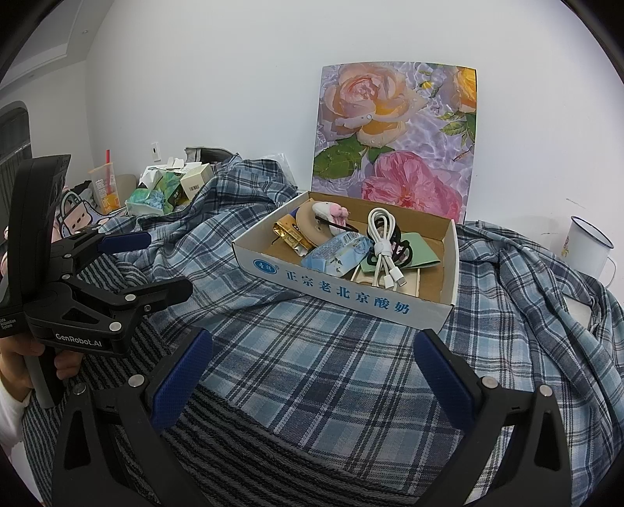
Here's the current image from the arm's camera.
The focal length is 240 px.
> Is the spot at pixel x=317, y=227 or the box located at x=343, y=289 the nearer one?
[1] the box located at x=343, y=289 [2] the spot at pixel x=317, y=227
1
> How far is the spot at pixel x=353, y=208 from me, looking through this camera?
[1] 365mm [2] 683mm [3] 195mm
1
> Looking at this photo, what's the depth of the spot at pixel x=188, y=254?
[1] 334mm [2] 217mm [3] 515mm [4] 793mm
1
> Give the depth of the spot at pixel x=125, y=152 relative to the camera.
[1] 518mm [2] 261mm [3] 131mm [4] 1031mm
4
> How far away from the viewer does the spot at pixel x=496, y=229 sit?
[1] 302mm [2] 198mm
1
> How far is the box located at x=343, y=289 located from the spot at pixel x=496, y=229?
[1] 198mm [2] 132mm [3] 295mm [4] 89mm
3
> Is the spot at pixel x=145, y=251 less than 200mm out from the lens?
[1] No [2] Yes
1
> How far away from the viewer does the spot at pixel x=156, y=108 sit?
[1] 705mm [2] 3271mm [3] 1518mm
1
